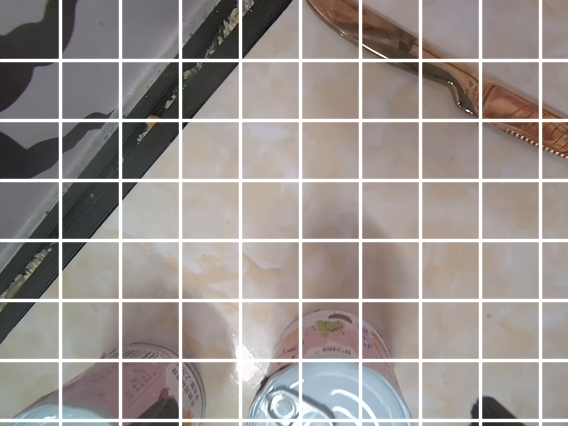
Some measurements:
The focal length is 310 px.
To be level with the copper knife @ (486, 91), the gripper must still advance 126 mm.
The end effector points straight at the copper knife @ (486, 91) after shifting 95 mm to the right and 82 mm up.
